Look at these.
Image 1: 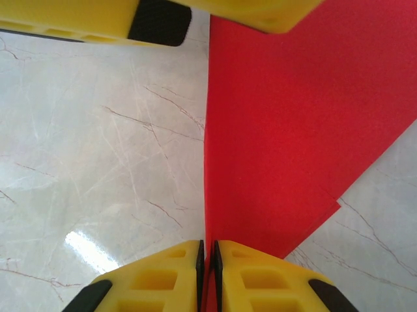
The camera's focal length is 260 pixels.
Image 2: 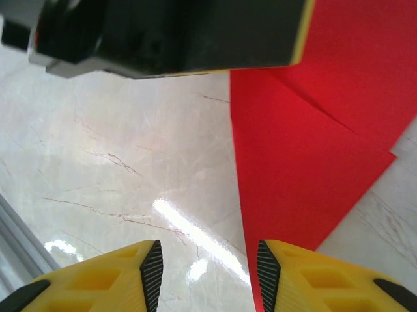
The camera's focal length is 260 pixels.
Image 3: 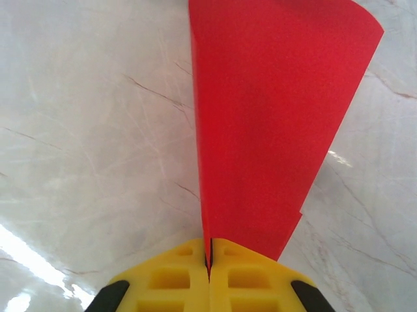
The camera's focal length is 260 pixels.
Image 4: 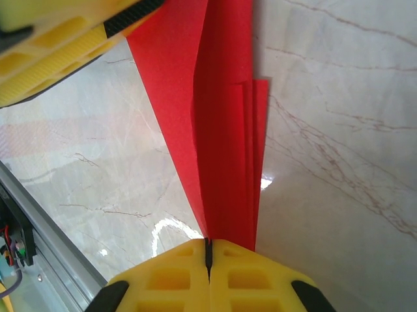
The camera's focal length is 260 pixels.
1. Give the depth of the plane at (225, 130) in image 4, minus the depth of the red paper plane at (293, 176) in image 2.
-3.9cm
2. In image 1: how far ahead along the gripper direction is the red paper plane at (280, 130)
3.4cm
